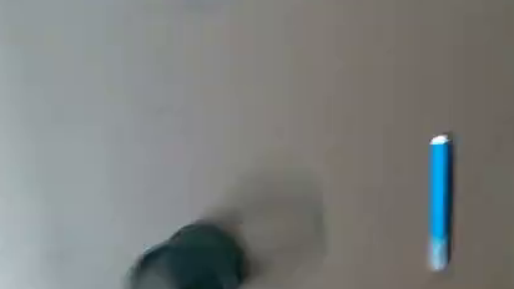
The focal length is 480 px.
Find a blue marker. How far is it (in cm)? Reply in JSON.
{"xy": [441, 142], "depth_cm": 49.2}
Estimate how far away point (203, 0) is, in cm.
46.0
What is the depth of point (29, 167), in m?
0.477
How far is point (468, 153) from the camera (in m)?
0.496
